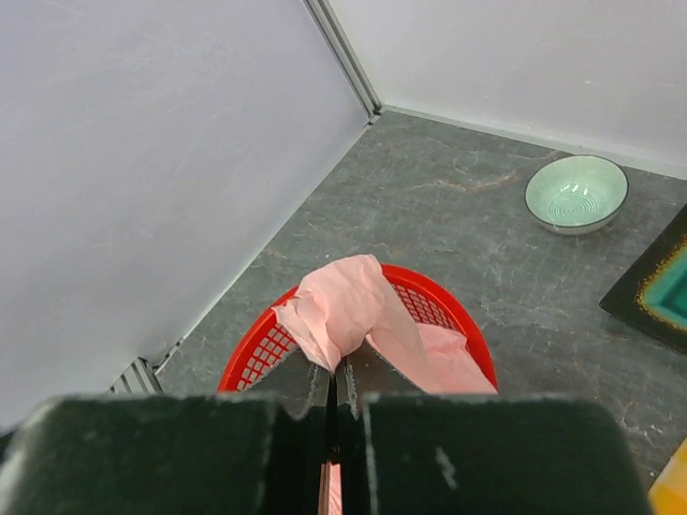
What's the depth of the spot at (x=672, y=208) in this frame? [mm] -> Looks like 499 mm.
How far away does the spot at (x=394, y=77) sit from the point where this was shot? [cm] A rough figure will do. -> Looks like 81 cm.
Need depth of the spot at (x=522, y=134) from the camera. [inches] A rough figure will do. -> About 26 in.
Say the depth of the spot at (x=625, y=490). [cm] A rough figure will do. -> Around 3 cm.
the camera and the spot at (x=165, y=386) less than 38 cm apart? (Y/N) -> N
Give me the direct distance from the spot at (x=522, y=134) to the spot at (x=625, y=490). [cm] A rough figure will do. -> 73 cm or so.
